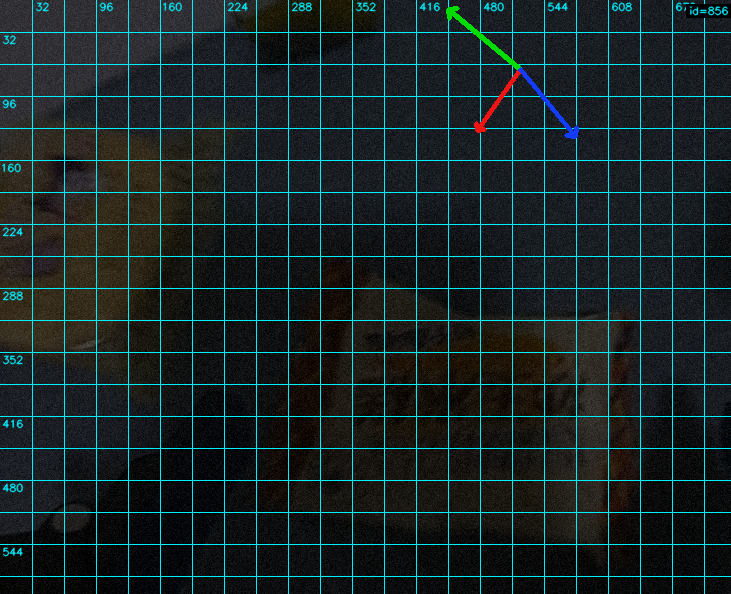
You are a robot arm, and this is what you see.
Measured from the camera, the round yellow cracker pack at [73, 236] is 142 millimetres away.
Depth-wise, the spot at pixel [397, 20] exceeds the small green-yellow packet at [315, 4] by 31 millimetres.
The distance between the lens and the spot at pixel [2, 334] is 136 millimetres.
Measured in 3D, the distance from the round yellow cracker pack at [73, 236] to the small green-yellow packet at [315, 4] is 102 millimetres.
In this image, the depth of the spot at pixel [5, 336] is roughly 136 millimetres.
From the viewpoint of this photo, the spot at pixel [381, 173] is 164 millimetres away.
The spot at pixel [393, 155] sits 167 millimetres from the camera.
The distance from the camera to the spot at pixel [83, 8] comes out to 169 millimetres.
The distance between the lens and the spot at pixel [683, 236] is 144 millimetres.
